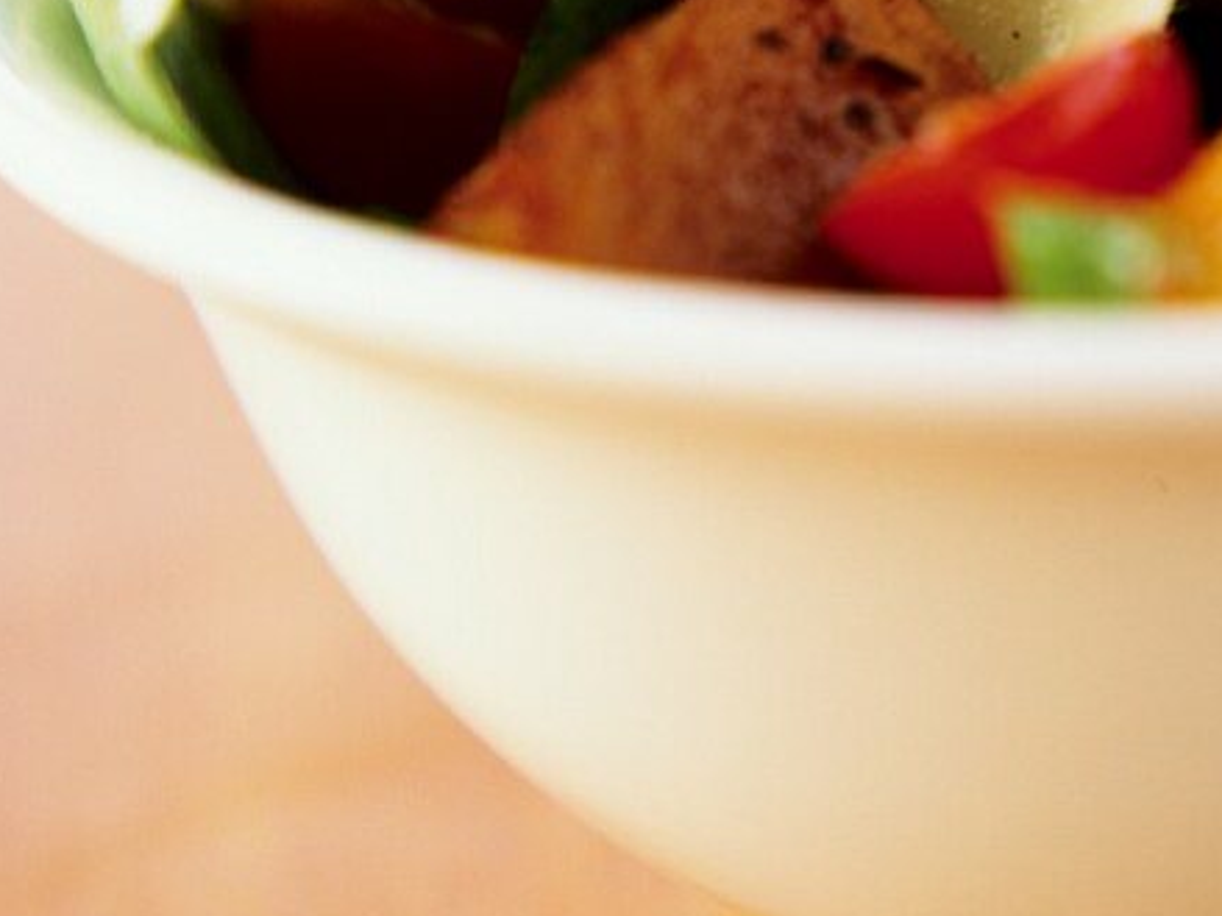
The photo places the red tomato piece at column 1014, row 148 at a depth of 300 mm.
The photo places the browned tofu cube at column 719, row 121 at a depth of 311 mm.
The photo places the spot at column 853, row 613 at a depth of 292 mm.
